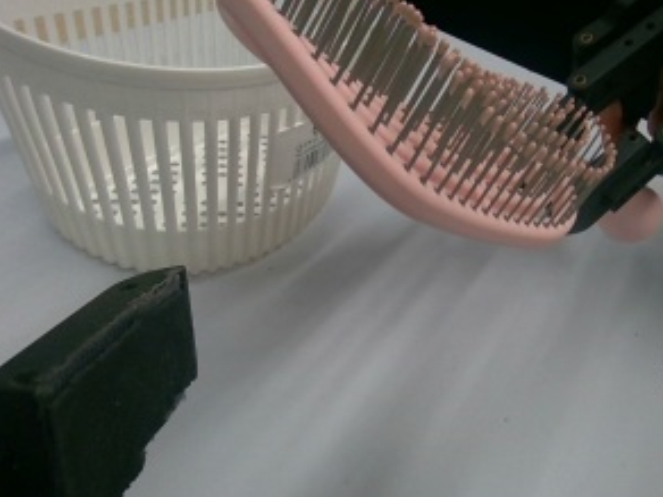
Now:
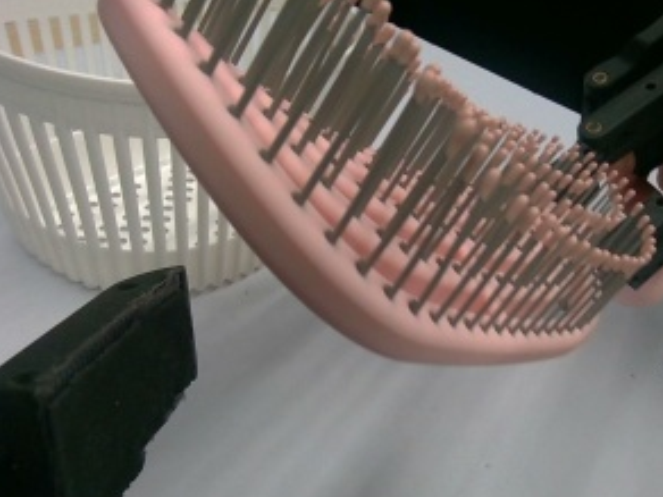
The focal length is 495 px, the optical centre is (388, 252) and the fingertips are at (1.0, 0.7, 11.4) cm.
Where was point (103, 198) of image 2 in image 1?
[141, 179]
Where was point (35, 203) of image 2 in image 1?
[74, 186]
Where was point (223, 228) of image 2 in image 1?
[251, 206]
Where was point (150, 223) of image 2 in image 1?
[185, 200]
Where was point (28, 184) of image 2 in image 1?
[68, 168]
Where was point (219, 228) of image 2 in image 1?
[246, 207]
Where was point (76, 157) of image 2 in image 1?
[116, 140]
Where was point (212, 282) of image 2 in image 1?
[238, 260]
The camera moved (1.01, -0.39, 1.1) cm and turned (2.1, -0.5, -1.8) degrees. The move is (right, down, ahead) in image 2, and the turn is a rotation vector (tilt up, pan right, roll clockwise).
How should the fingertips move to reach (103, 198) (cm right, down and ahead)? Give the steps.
Match in image 1: (141, 179)
Lens distortion: small
Corrected for the turn = (141, 179) rotated by (-2.1, 0.5, 1.8) degrees = (150, 190)
Parallax in x = 150 − 103 = 47 px
Pixels from centre = 150 − 388 = -238 px
Depth = (focal length × move right − pixels from centre × move ahead) ÷ parallax = (495 × 1.01 − (-238) × 1.1) ÷ 47 = (499.95 − (-261.8)) ÷ 47 = 761.75 ÷ 47 = 16.2 cm
Right of the camera = (x − centre x) × depth ÷ focal length = (103 − 388) × 16.2 ÷ 495 = -9.3 cm
Down from the camera = (y − centre y) × depth ÷ focal length = (198 − 252) × 16.2 ÷ 495 = -1.8 cm
Offset = (right, down, depth) − fingertips = (-9.3, -1.8, 16.2) − (1.0, 0.7, 11.4) = (-10.3, -2.5, 4.8) cm
Between the fingers? no
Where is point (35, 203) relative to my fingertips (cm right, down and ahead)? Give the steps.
Match in image 1: (74, 186)
Lens distortion: small
Corrected for the turn = (74, 186) rotated by (-2.1, 0.5, 1.8) degrees = (83, 195)
Parallax in x = 83 − 35 = 48 px
Pixels from centre = 83 − 388 = -305 px
Depth = (focal length × move right − pixels from centre × move ahead) ÷ parallax = (495 × 1.01 − (-305) × 1.1) ÷ 48 = (499.95 − (-335.5)) ÷ 48 = 835.45 ÷ 48 = 17.4 cm
Right of the camera ≈ -12.6 cm
Down from the camera ≈ -1.8 cm
Offset = (right, down, depth) − fingertips = (-12.6, -1.8, 17.4) − (1.0, 0.7, 11.4) = (-13.6, -2.5, 6.0) cm
Between the fingers? no
